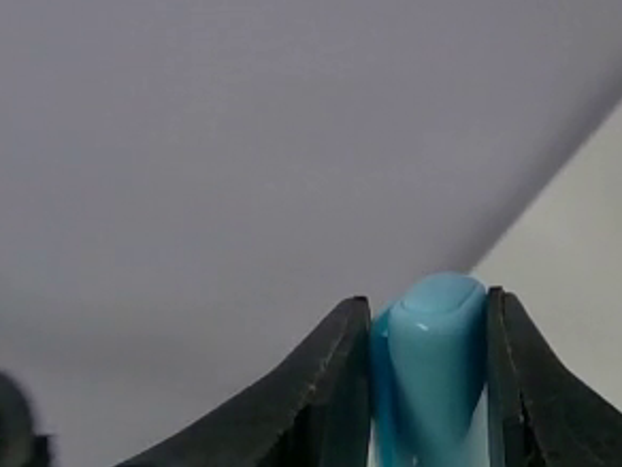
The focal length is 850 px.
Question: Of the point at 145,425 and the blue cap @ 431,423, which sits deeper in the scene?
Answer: The point at 145,425.

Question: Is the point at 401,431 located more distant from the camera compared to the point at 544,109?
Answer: Nope.

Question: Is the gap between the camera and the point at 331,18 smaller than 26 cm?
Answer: Nope.

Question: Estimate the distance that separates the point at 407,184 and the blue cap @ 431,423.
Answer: 58.3 cm.

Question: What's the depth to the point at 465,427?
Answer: 13.7 cm.

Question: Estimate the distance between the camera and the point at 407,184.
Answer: 71.1 cm.

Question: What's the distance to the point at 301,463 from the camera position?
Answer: 8.7 cm.

